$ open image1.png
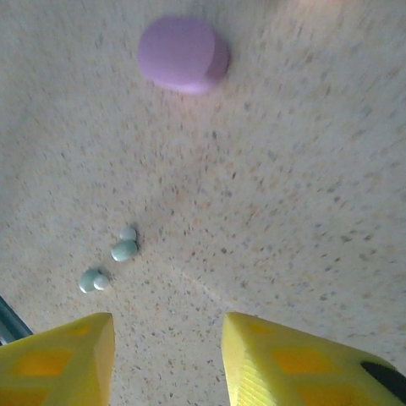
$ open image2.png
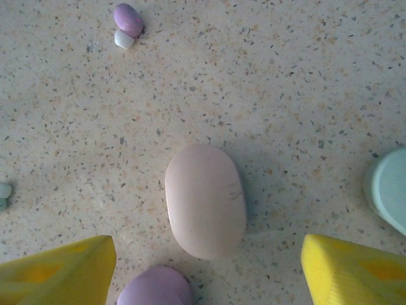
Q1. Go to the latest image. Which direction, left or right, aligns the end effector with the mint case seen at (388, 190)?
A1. Right, that's it.

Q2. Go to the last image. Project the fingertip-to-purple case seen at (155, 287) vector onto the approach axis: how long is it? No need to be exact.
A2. 18 mm along the approach axis.

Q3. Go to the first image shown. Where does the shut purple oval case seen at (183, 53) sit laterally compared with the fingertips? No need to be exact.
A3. Estimate: 10 mm right.

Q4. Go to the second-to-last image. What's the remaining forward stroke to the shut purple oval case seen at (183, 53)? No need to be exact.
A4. Around 146 mm forward.

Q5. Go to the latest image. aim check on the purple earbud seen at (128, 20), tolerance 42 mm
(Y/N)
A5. N

